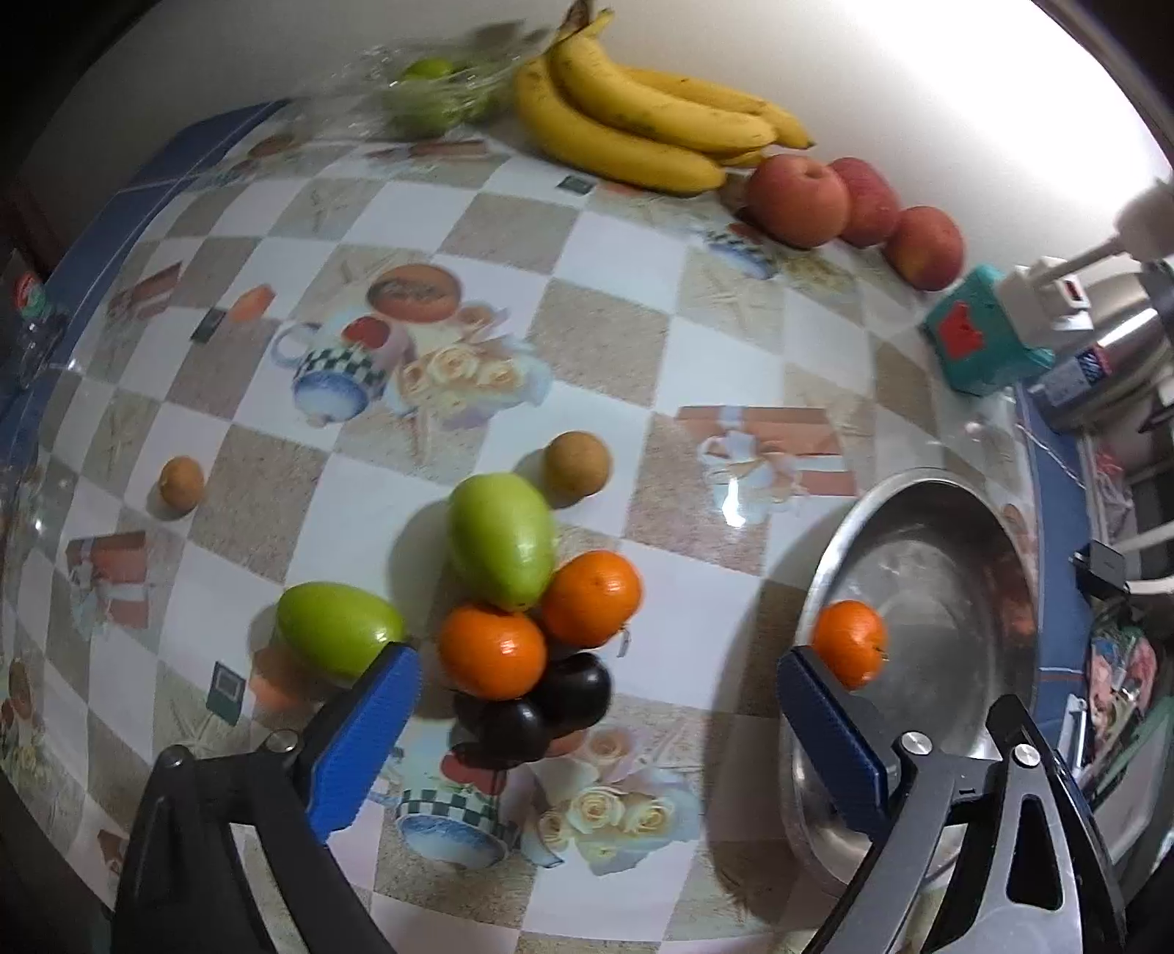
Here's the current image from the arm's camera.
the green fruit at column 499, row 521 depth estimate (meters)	0.141
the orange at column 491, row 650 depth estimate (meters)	0.137
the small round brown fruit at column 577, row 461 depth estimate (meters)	0.170
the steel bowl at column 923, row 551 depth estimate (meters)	0.214
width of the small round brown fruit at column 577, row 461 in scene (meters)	0.026
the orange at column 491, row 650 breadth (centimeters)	3.7
